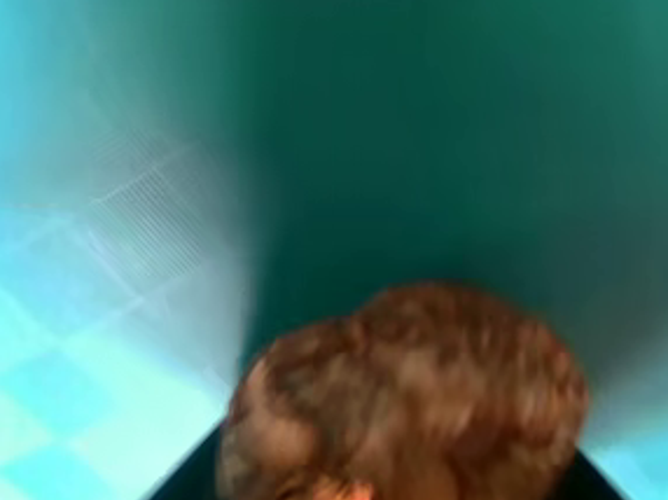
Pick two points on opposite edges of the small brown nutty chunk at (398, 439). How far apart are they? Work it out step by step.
Actual size ≈ 3.7 cm
Edge pixels: (223, 439), (578, 439)
Size in the image = 578 − 223 = 355 px
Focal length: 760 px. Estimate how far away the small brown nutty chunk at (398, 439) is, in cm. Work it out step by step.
Depth = focal length × actual size ÷ size in the image = 760 × 3.7 ÷ 355 = 7.9 cm
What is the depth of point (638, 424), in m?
0.096
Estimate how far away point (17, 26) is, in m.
0.071
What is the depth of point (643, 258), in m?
0.082
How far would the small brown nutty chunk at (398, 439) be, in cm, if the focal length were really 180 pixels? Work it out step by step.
Depth = focal length × actual size ÷ size in the image = 180 × 3.7 ÷ 355 = 1.9 cm
